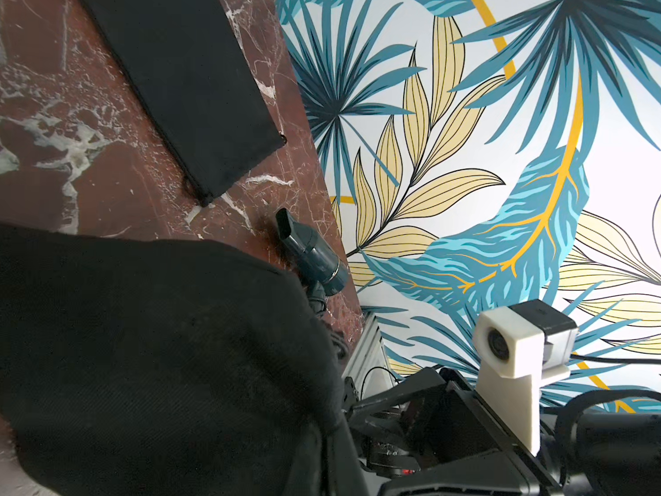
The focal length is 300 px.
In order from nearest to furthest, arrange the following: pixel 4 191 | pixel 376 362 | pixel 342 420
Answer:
1. pixel 342 420
2. pixel 4 191
3. pixel 376 362

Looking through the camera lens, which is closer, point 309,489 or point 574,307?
point 309,489

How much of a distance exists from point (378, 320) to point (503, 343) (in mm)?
627

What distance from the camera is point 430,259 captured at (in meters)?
0.68

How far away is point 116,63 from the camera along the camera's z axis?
29.2cm

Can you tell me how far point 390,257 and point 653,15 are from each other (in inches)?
21.17

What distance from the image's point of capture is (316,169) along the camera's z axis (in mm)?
635

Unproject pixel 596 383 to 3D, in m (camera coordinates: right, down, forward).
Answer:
(0.553, 0.264, 0.634)

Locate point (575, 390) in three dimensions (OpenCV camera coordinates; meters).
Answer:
(0.528, 0.288, 0.656)

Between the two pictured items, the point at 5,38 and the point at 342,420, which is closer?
the point at 342,420

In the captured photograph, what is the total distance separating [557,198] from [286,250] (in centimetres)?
49.5

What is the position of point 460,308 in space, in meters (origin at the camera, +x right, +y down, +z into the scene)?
(0.297, 0.130, 0.694)

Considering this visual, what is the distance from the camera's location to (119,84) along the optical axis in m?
0.29

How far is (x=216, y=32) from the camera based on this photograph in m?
0.41

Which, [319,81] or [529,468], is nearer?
[529,468]

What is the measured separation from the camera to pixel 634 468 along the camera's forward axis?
18.8 cm

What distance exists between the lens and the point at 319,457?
72mm

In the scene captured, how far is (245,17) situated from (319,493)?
60.8 cm

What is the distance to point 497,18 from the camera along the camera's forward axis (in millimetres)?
511

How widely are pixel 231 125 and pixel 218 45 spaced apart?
0.334 feet

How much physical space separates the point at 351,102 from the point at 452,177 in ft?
0.84

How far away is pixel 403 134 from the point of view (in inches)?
24.54

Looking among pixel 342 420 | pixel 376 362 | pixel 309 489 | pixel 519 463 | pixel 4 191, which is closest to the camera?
pixel 309 489
